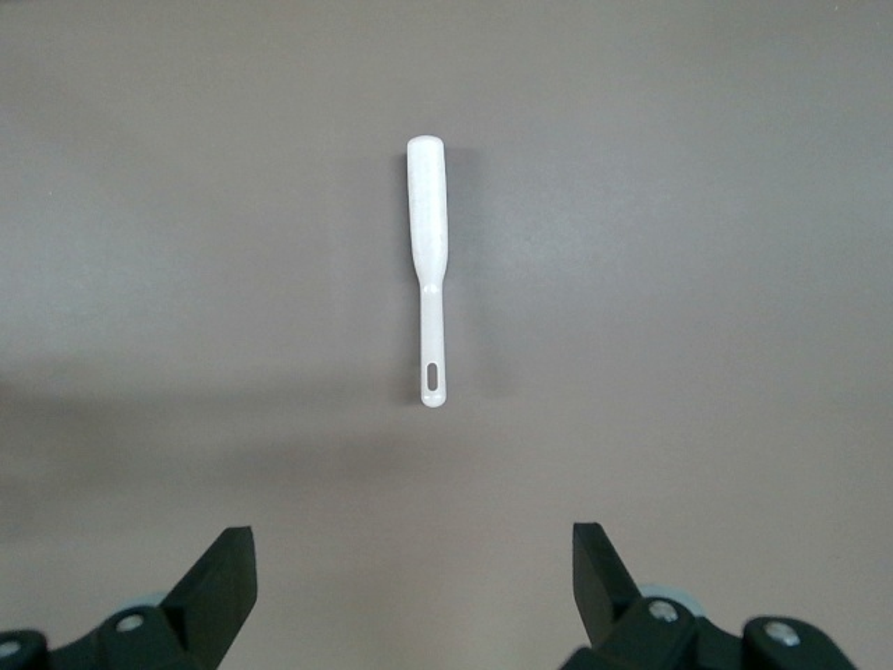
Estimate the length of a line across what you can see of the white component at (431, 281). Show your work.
Real span ≈ 27.1 cm
Edges: (424, 135), (438, 404)
Apparent span = √((438 - 424)² + (404 - 135)²) = 269 px
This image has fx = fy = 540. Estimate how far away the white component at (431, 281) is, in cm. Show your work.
Depth = focal length × real span / apparent span = 540 × 27.1 / 269 = 54.4 cm
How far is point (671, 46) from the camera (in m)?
0.586
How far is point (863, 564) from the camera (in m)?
0.635
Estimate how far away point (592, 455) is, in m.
0.625
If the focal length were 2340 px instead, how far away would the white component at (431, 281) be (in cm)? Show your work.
Depth = focal length × real span / apparent span = 2340 × 27.1 / 269 = 235.7 cm
